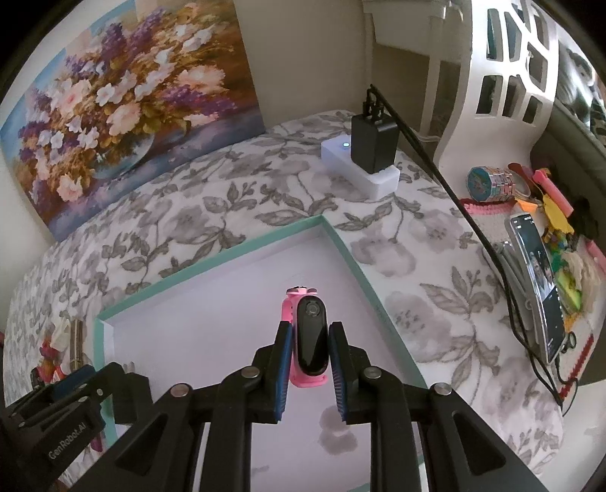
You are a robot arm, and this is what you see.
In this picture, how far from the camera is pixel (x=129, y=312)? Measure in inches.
8.1 inches
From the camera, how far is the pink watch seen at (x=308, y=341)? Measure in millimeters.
112 millimeters
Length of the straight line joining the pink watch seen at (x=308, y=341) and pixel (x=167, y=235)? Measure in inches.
10.2 inches
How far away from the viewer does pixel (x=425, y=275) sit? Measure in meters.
0.212 meters
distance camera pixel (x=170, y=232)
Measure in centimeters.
27.5 centimeters
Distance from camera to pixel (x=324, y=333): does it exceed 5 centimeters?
Yes
